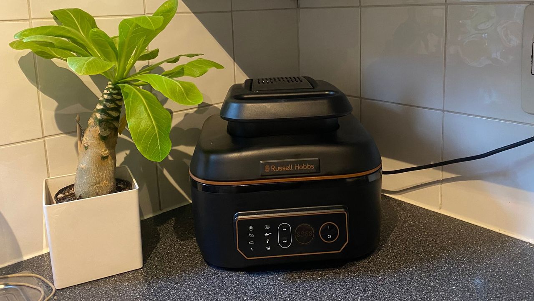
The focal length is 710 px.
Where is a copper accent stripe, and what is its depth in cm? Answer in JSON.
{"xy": [283, 179], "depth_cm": 117.1}
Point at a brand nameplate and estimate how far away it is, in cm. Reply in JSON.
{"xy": [290, 167], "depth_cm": 117.0}
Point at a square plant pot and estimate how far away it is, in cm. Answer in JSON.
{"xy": [91, 232], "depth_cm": 119.0}
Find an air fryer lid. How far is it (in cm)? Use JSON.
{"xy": [283, 100], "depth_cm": 120.3}
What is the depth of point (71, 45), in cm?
115.1
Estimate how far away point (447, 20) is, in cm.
133.2
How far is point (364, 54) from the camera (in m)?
1.51
